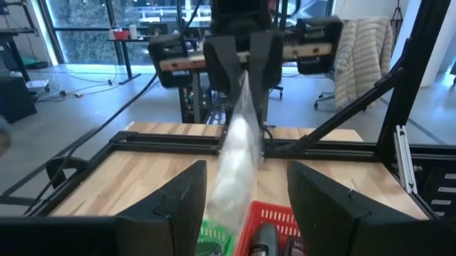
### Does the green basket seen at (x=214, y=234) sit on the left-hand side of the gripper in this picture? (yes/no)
yes

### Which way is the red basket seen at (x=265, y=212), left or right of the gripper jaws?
Right, that's it.

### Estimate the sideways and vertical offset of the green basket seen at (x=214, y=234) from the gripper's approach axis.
Move 3.3cm left and 21.6cm down.

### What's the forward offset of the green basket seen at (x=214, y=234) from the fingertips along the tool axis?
That'd be 18.1cm.

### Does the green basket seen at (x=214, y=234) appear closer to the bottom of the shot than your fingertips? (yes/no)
Yes.

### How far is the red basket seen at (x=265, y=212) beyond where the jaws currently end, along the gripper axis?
Around 22.3cm forward.

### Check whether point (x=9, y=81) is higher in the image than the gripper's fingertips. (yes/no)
Yes.

